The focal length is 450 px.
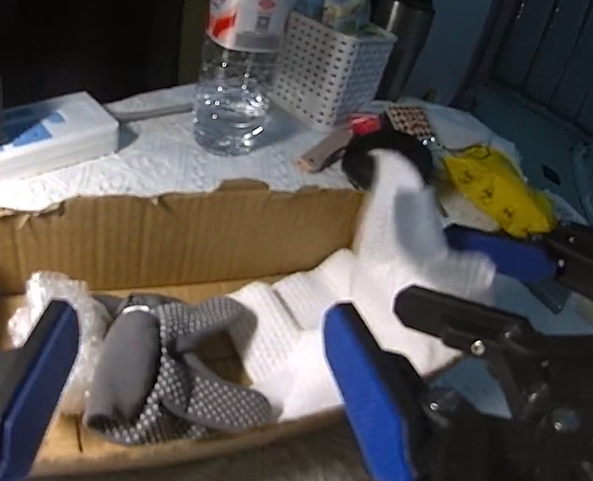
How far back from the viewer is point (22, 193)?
281 mm

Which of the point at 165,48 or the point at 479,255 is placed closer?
the point at 479,255

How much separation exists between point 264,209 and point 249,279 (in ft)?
0.175

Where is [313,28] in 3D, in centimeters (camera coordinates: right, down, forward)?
(2.5, -21.7, 43.0)

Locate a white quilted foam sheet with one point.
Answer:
(406,229)

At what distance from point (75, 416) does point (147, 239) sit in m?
0.105

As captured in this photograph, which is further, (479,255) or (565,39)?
(565,39)

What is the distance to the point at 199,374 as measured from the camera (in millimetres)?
200

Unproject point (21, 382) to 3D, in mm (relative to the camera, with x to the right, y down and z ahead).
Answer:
(-52, 30, 73)

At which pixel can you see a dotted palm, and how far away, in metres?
[179, 376], 0.189 metres

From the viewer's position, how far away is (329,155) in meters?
0.435

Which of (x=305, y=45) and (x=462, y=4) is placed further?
(x=462, y=4)

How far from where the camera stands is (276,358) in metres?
0.244

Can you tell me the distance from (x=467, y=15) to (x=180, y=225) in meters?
2.054

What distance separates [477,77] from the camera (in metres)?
1.910

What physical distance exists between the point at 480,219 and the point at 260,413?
33.4 centimetres

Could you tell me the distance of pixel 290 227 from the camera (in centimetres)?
28.8

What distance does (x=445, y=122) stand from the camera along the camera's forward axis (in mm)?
507

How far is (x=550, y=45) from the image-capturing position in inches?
67.11
